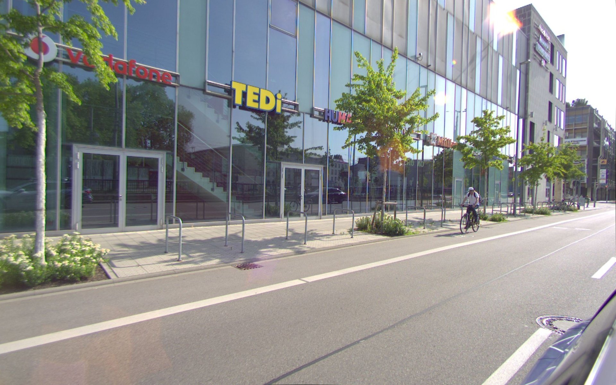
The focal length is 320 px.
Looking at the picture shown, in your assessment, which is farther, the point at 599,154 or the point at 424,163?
the point at 599,154

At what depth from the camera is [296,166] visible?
1371 cm

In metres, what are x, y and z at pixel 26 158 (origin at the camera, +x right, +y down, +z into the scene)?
(-7.88, -0.83, 9.06)

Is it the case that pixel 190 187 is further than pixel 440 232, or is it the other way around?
pixel 190 187

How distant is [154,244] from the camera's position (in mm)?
7912

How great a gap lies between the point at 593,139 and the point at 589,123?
3.63m

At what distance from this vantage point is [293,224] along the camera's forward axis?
12164 mm

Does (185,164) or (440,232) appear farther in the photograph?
(440,232)

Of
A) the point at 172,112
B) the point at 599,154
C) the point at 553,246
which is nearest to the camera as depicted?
the point at 553,246

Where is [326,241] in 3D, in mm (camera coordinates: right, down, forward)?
(666, 1466, 9289)

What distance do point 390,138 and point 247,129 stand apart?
25.5 ft

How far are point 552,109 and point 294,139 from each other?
3987 centimetres

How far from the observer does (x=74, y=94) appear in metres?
5.69

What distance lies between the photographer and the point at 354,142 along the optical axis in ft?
38.3

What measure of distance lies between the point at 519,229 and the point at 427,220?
374cm

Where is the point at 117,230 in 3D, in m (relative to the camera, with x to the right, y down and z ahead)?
(-5.50, 1.18, 9.39)

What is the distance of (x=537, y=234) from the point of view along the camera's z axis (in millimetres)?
11590

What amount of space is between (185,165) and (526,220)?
17.7 meters

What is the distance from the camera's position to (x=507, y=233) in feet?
39.6

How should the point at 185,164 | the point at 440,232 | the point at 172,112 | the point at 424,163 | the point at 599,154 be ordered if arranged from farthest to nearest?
the point at 599,154 > the point at 424,163 > the point at 172,112 > the point at 440,232 > the point at 185,164

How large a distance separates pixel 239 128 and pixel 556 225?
15.9m

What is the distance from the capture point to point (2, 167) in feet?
26.4

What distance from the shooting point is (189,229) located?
396 inches
